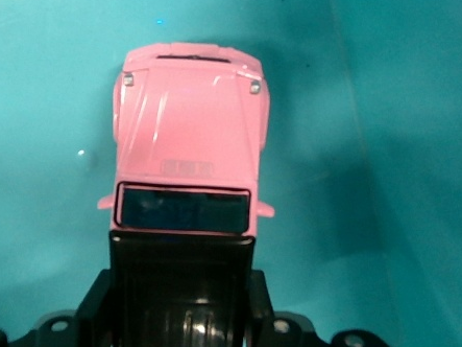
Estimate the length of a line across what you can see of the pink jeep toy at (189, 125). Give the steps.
True size ≈ 6.0 cm
Edges: (185, 232), (193, 44)
Apparent size = √((193 - 185)² + (232 - 44)²) = 188 px
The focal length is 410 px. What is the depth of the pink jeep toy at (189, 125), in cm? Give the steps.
Distance = focal length · true size / apparent size = 410 · 6.0 / 188 = 13.1 cm
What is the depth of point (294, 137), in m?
0.17
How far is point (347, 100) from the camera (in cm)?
16.9
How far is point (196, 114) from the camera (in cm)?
12.4
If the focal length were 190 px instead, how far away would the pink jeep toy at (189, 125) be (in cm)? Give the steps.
Distance = focal length · true size / apparent size = 190 · 6.0 / 188 = 6.1 cm
